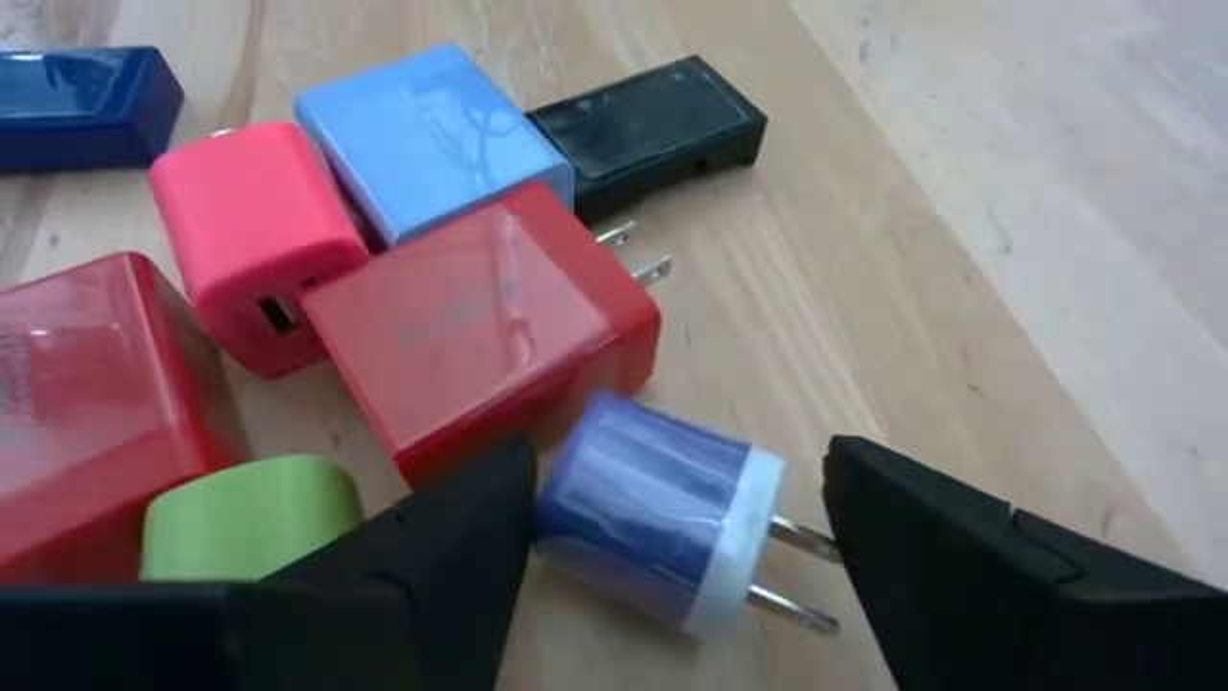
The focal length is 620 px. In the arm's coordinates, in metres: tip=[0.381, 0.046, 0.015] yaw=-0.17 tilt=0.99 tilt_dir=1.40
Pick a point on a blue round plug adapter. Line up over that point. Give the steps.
Blue round plug adapter: at (655, 509)
Going straight down, the gripper lands at: (676, 456)
Error right in the picture ≈ -0.005 m
Error up in the picture ≈ -0.015 m
Picture right, in the arm's axes = (cos(yaw), sin(yaw)) = (cos(-0.17), sin(-0.17)) = (0.986, -0.169)
Picture up, in the arm's axes = (-sin(yaw), cos(yaw)) = (0.169, 0.986)
Move = error right · picture right + error up · picture up = -0.005 · (0.986, -0.169) + (-0.015) · (0.169, 0.986) = (-0.007, -0.014) m
Target = tip + move = (0.381, 0.046) + (-0.007, -0.014) = (0.374, 0.032) m
Length of the move = √((-0.007)² + (-0.014)²) = 0.016 m
Already lined up (within 0.02 m)? 0.016 < 0.02, so yes
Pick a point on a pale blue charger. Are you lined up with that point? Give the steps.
Pale blue charger: at (432, 141)
Going straight down, the gripper lands at: (676, 456)
Error right in the picture ≈ -0.052 m
Error up in the picture ≈ 0.070 m
Picture right, in the arm's axes = (cos(yaw), sin(yaw)) = (cos(-0.17), sin(-0.17)) = (0.986, -0.169)
Picture up, in the arm's axes = (-sin(yaw), cos(yaw)) = (0.169, 0.986)
Move = error right · picture right + error up · picture up = -0.052 · (0.986, -0.169) + 0.070 · (0.169, 0.986) = (-0.039, 0.078) m
Target = tip + move = (0.381, 0.046) + (-0.039, 0.078) = (0.342, 0.124) m
Length of the move = √((-0.039)² + 0.078²) = 0.087 m
Lined up (within 0.02 m)? 0.087 ≥ 0.02, so no
